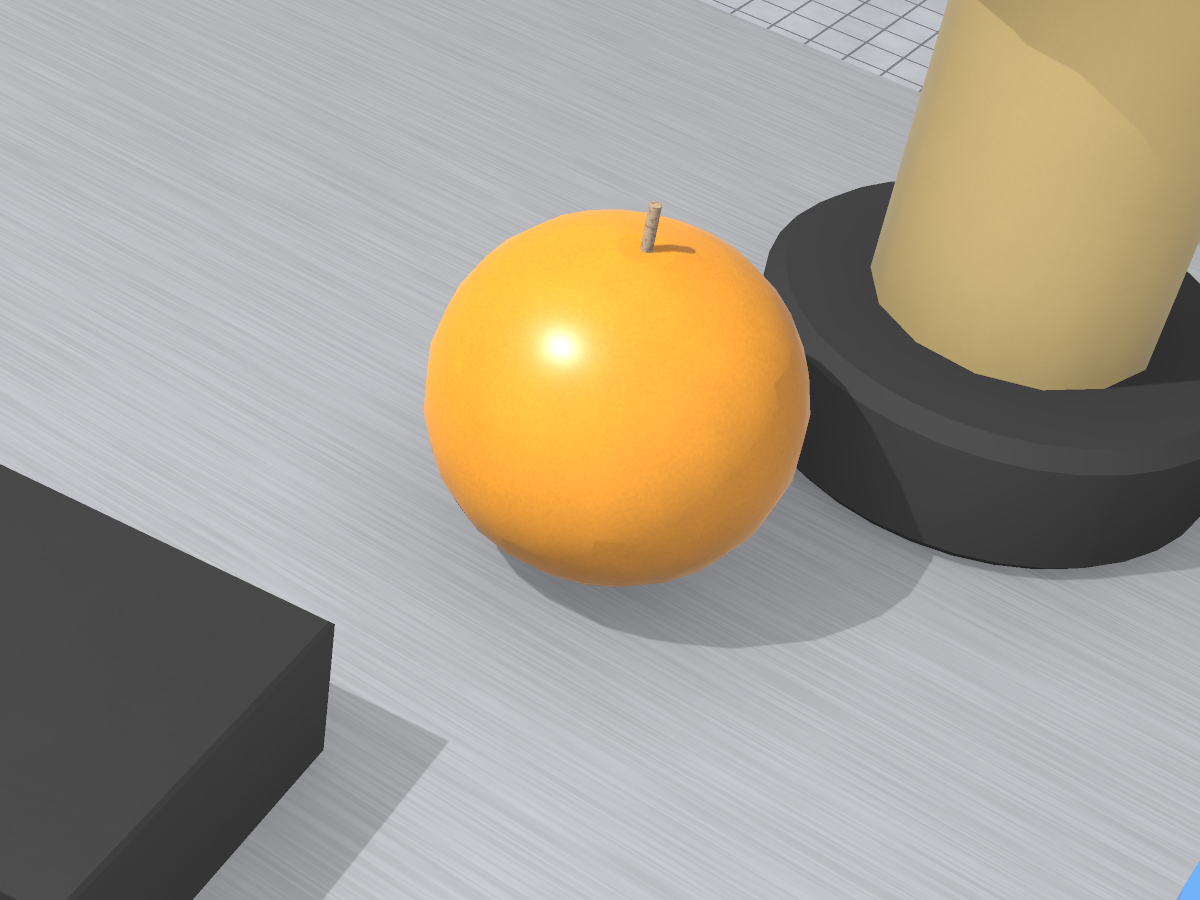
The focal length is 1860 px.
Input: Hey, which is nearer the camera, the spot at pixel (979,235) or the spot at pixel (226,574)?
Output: the spot at pixel (226,574)
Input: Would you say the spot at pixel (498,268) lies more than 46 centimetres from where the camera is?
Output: no
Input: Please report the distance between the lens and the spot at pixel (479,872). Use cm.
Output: ~33.0 centimetres
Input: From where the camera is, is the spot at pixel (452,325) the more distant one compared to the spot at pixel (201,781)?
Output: yes
